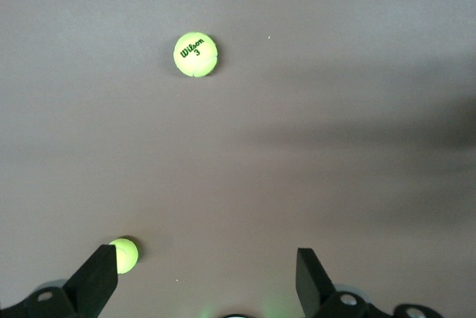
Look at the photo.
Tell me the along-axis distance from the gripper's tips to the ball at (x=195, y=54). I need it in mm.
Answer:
309 millimetres
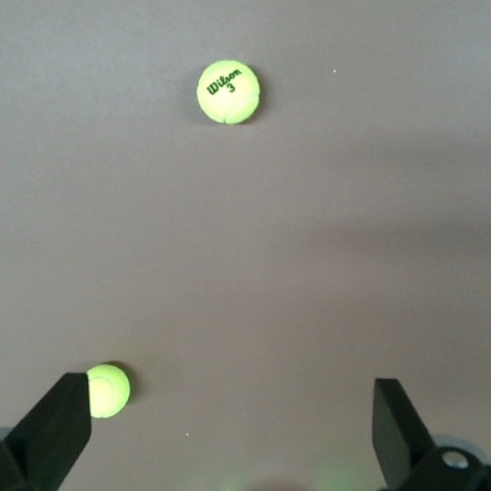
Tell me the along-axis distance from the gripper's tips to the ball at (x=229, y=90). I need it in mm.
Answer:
357 millimetres
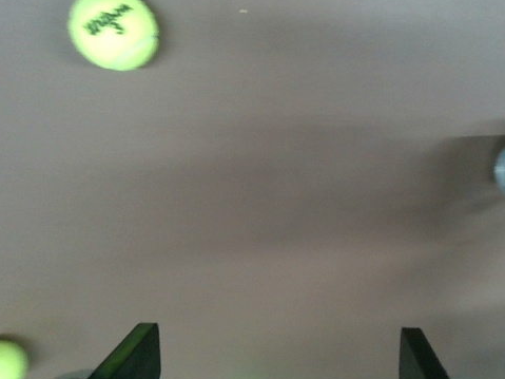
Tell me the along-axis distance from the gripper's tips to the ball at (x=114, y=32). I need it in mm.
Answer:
188 millimetres
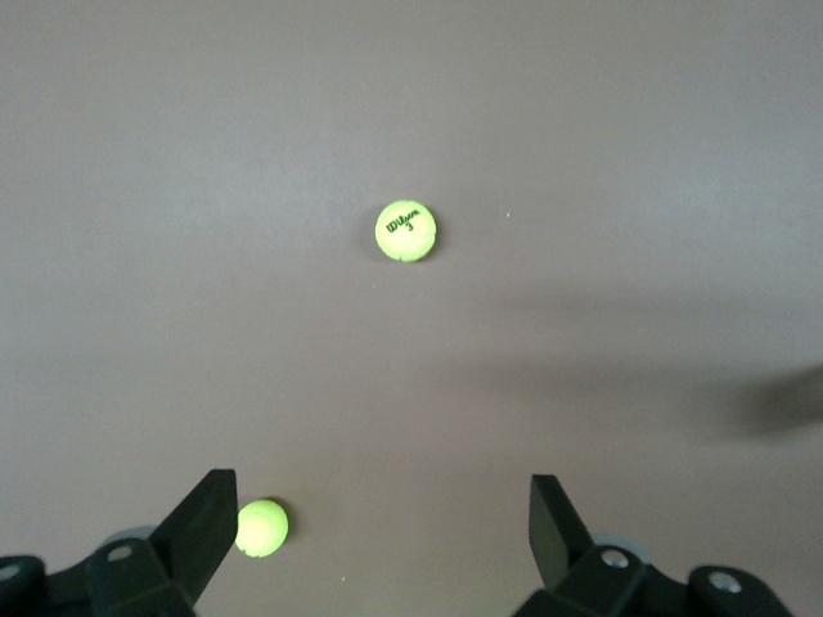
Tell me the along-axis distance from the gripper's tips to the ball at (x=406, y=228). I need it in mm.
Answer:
389 millimetres
